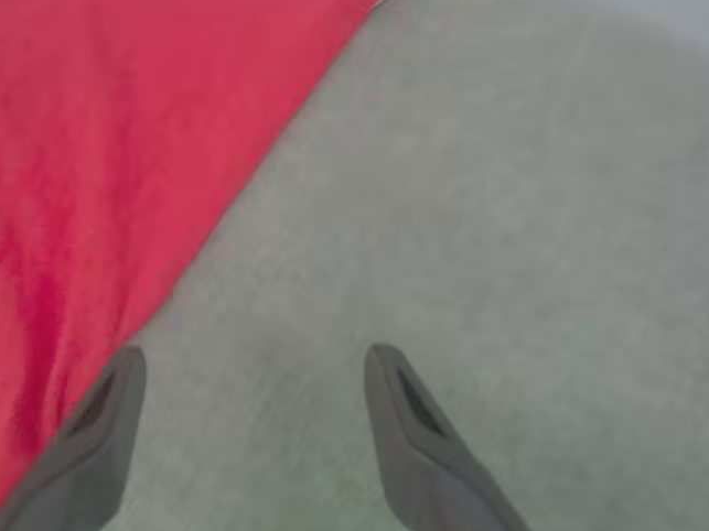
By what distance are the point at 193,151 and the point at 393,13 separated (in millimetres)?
107

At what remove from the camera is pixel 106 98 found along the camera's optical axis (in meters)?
0.20

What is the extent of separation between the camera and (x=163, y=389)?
0.556 ft

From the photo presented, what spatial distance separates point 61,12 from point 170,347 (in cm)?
15.6

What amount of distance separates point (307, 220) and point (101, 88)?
9.8 centimetres

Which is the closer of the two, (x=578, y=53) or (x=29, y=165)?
(x=29, y=165)

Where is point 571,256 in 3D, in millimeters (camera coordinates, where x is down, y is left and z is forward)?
(-3, -75, 210)

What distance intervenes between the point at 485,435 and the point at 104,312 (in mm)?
129

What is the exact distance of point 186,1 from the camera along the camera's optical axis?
0.22 m

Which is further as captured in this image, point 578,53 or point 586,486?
point 578,53

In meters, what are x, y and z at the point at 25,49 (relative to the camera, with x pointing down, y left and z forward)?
(-0.091, 0.136, 0.204)

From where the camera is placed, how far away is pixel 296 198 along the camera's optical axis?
0.20 meters

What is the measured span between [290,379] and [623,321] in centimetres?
11.5

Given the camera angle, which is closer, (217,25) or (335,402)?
(335,402)

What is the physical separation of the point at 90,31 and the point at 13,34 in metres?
0.03

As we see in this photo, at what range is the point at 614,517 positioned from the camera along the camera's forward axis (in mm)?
181

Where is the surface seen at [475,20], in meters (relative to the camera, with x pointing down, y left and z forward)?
(-0.105, -0.051, 0.247)

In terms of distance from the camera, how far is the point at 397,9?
0.24 meters

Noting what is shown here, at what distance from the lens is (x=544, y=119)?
231 millimetres

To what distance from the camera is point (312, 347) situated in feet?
0.59

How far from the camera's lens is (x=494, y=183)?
0.21 m
